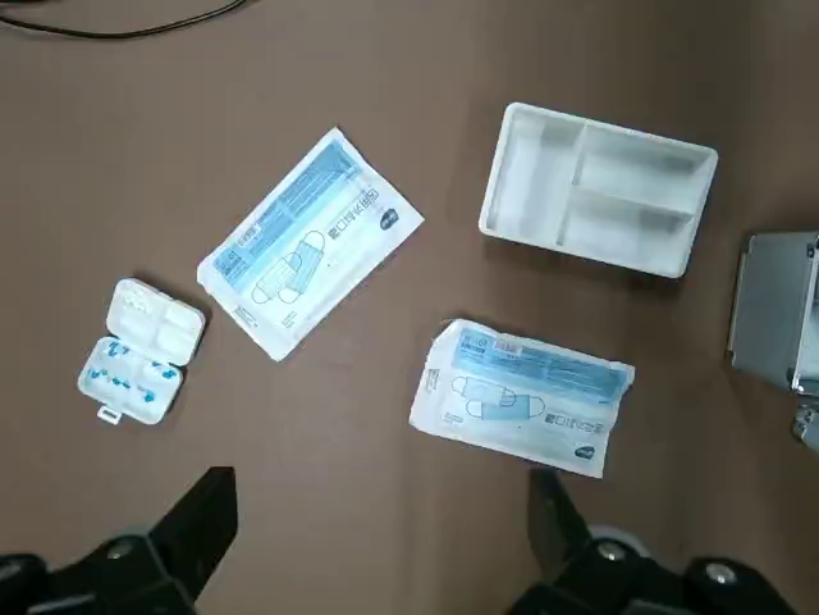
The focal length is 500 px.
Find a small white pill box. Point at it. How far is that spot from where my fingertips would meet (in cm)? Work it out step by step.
Where the fingertips would meet: at (385, 475), depth ~ 15.6 cm
Small white pill box: at (132, 374), depth ~ 60.2 cm
Forward = object depth - fingertip depth = 60.2 - 15.6 = 44.6 cm
Right of the fingertips ~ -33.3 cm
Down from the fingertips ~ 2.3 cm
Straight-line distance = sqrt(forward**2 + right**2 + down**2) = sqrt(44.6**2 + (-33.3)**2 + 2.3**2) = 55.7 cm
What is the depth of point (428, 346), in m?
0.598
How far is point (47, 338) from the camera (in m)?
0.609
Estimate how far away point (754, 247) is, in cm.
54.7
